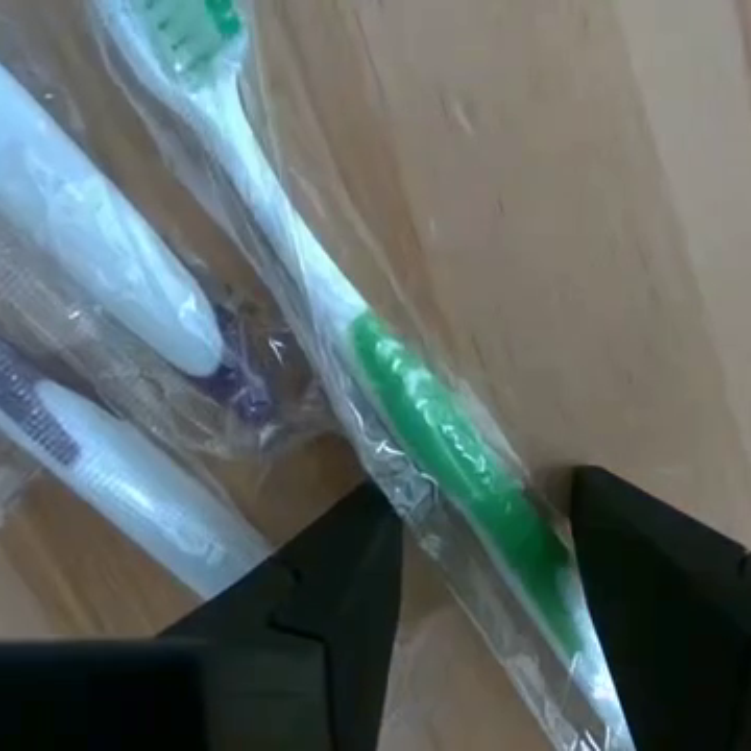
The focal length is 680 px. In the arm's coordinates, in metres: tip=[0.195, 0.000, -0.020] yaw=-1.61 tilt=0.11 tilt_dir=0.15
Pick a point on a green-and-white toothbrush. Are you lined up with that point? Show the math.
Green-and-white toothbrush: pixel (424, 407)
Spot straight below the gripper: (503, 490)
Error right in the picture ≈ -0.013 m
Error up in the picture ≈ 0.017 m
Picture right, in the arm's axes = (cos(yaw), sin(yaw)) = (cos(-1.61), sin(-1.61)) = (-0.039, -0.999)
Picture up, in the arm's axes = (-sin(yaw), cos(yaw)) = (0.999, -0.039)
Move = error right · picture right + error up · picture up = -0.013 · (-0.039, -0.999) + 0.017 · (0.999, -0.039) = (0.017, 0.012) m
New position = tip + move = (0.195, 0.000) + (0.017, 0.012) = (0.212, 0.012) m
Distance to move = √(0.017² + 0.012²) = 0.021 m
Lined up (within 0.02 m)? 0.021 ≥ 0.02, so no
